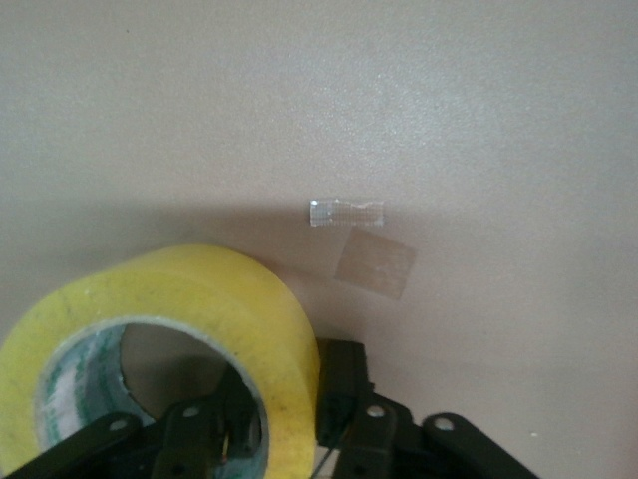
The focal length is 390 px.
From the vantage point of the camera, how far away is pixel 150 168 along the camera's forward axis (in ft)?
0.53

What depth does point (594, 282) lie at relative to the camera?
162mm

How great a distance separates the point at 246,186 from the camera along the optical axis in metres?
0.16

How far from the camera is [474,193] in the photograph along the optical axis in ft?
0.52

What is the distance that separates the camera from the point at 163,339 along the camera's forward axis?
17.0cm

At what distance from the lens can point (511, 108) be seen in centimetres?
15.2

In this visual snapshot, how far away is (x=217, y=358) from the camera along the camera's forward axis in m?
0.17

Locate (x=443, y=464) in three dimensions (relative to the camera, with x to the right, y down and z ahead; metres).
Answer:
(0.031, 0.058, 0.098)

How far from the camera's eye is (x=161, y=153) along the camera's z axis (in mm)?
159

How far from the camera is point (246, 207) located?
162 mm

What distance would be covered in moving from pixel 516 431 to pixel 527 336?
0.05 m

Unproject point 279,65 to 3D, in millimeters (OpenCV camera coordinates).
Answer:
(-17, -70, 152)

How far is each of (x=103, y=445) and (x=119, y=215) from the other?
9.8 cm

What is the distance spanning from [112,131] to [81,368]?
0.09 metres

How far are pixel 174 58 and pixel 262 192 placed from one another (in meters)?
0.06

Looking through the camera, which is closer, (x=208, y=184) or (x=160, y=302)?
(x=160, y=302)

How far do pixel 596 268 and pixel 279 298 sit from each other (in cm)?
13.3

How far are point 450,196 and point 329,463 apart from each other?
0.413 feet

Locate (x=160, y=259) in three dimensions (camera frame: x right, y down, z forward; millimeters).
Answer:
(-54, 6, 131)

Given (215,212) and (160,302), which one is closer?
(160,302)

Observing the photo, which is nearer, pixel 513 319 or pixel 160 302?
pixel 160 302
